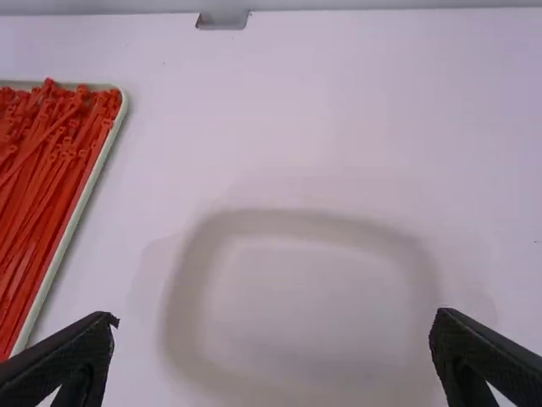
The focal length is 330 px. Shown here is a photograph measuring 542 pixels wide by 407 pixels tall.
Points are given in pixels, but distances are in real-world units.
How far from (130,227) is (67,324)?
3.71 inches

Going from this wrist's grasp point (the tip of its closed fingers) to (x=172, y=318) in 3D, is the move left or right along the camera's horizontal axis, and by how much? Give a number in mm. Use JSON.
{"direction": "left", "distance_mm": 81}

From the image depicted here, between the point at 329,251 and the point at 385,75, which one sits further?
the point at 385,75

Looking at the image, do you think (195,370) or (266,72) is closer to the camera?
(195,370)

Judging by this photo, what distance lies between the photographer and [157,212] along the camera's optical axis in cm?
30.7

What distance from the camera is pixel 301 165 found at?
1.002 feet

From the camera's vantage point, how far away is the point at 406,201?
10.90 inches

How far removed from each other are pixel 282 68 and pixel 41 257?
11.78 inches

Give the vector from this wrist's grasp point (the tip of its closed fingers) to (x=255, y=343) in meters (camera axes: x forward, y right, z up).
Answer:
(0.152, -0.013, -0.067)

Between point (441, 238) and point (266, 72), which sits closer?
point (441, 238)

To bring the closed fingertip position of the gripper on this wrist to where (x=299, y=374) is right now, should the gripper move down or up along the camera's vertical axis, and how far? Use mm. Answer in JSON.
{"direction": "down", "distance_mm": 83}

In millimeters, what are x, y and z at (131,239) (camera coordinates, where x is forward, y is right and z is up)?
(300, -127, -29)

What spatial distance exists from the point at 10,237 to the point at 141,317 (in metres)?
0.15

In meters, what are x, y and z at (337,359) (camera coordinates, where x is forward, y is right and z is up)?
(0.234, 0.046, -0.107)

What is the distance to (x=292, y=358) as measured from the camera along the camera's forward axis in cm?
23.9

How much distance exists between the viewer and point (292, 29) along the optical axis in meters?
0.38

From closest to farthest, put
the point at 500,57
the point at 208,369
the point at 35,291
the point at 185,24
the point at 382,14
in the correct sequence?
the point at 208,369 < the point at 35,291 < the point at 500,57 < the point at 382,14 < the point at 185,24

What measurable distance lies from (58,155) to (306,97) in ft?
0.84

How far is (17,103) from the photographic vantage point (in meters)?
0.38

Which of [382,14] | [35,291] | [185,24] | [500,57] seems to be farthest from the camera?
[185,24]

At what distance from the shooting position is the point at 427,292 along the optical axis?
243mm

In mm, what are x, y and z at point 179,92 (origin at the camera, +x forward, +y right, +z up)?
(367, -103, 127)

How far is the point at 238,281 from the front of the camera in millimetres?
268

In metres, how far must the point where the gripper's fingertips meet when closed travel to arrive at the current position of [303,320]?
0.16

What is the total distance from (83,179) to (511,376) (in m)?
0.35

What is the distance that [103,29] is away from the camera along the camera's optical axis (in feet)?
1.43

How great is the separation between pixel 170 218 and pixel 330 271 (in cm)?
15.0
